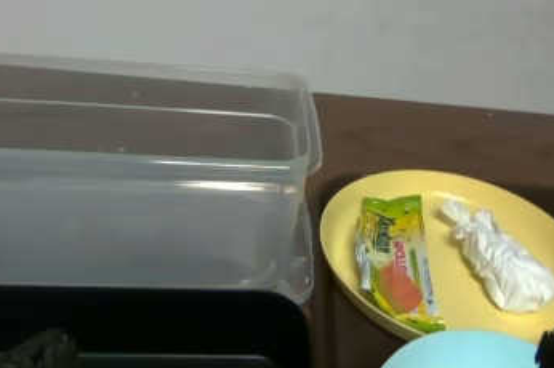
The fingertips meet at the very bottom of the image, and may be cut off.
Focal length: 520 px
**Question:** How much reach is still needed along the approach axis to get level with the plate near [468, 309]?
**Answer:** About 18.6 centimetres

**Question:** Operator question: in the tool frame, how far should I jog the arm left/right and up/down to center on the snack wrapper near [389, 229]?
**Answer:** Right 6.1 centimetres / down 13.2 centimetres

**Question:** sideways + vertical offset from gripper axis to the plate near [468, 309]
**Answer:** Right 10.3 centimetres / down 15.0 centimetres

